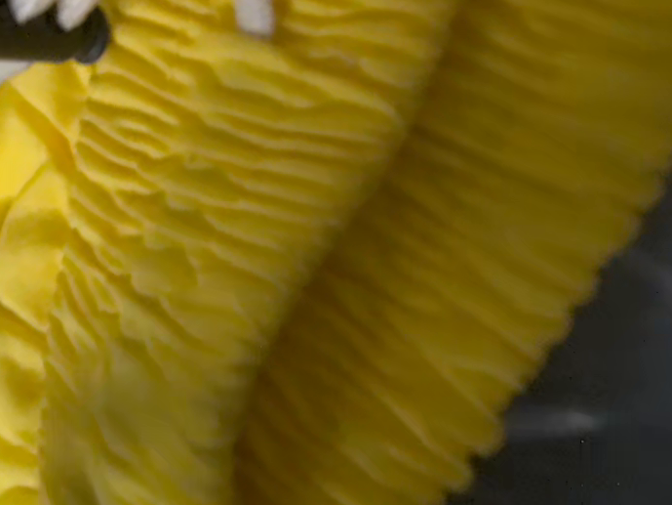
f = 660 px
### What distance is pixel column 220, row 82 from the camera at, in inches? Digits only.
3.0

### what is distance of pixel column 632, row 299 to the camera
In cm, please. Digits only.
8.6

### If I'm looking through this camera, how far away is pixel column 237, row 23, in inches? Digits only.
2.9

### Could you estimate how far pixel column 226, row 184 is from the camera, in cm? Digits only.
7.8

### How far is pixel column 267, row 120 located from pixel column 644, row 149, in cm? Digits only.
3.6

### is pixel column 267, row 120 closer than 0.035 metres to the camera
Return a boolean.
False

